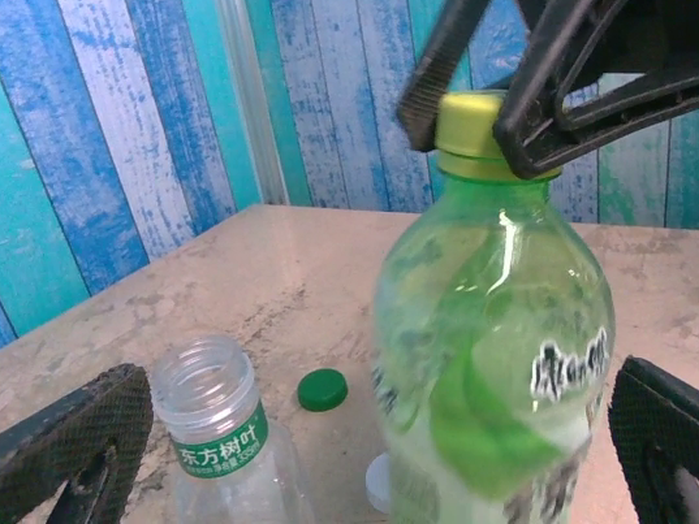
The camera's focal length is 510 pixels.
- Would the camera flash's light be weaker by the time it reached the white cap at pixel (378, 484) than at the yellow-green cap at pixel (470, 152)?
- yes
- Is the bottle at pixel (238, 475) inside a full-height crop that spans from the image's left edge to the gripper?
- yes
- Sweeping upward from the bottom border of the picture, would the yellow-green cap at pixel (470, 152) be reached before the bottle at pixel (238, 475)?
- no
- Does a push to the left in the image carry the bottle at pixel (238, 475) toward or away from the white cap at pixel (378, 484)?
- away from
